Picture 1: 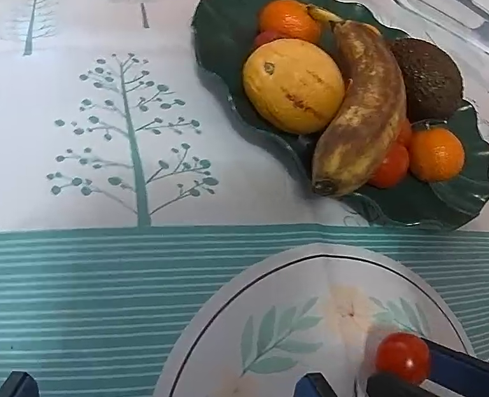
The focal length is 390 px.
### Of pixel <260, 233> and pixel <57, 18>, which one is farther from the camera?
pixel <57, 18>

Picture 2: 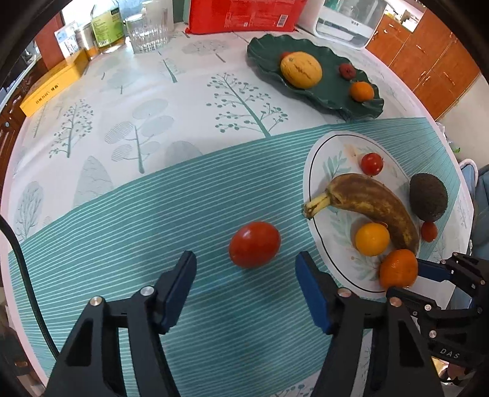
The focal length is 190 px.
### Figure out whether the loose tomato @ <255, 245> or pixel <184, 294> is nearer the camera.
pixel <184, 294>

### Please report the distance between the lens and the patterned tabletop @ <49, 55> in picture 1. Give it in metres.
0.220 m

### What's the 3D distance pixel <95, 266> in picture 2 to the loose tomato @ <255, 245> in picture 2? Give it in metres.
0.140 m

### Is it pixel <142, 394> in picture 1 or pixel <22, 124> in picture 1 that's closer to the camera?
pixel <142, 394> in picture 1

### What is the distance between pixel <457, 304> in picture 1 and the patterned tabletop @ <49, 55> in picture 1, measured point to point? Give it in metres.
0.299 m

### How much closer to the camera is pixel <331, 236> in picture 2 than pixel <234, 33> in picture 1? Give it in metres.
0.104 m

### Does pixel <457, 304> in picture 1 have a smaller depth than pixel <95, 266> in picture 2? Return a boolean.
false

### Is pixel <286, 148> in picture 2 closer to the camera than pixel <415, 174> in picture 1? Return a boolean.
true

